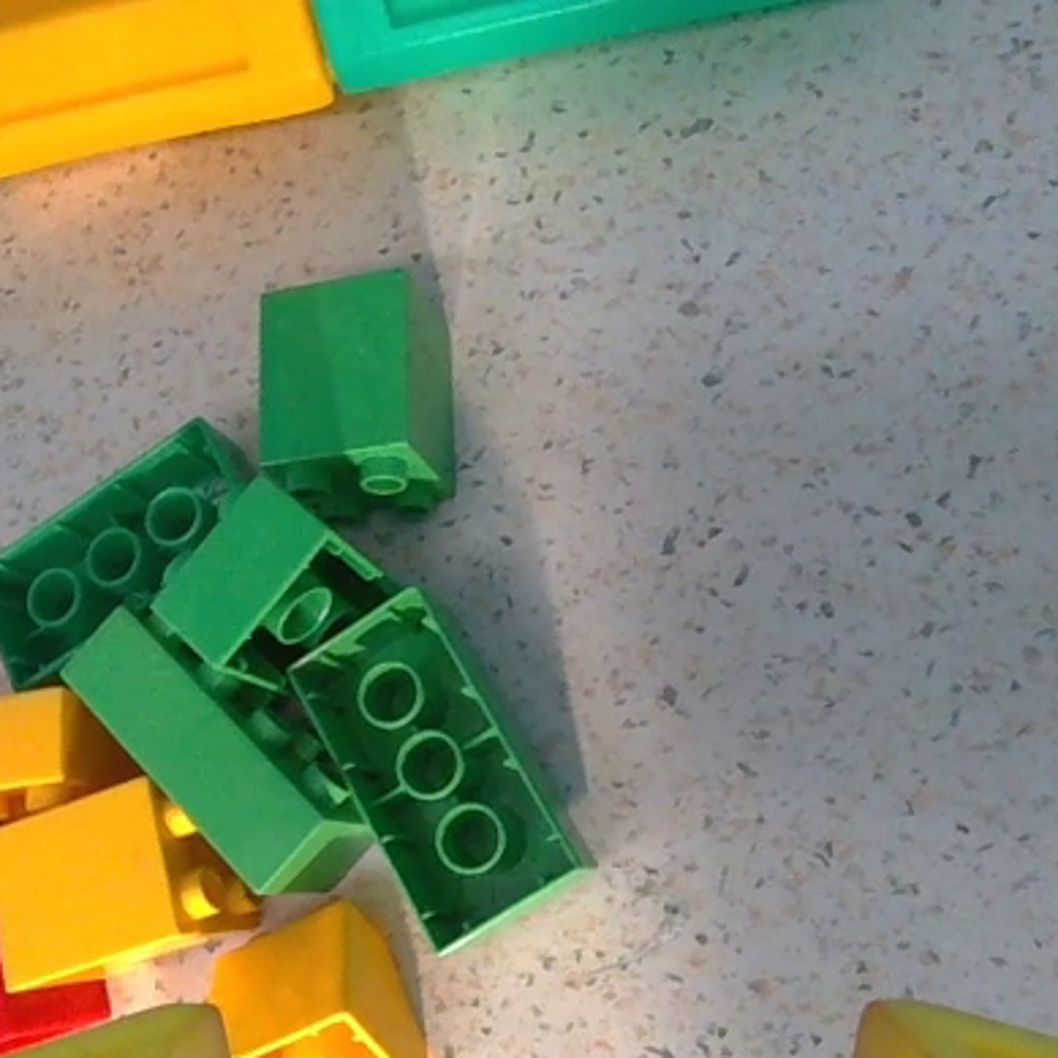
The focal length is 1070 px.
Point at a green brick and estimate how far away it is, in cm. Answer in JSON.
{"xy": [352, 352], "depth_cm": 21.0}
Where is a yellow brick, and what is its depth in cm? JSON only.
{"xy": [104, 882], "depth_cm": 20.1}
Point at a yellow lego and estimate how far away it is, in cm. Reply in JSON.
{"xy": [322, 1026], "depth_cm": 18.7}
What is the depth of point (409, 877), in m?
0.197
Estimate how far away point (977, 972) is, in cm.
19.1
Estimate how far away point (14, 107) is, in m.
0.236
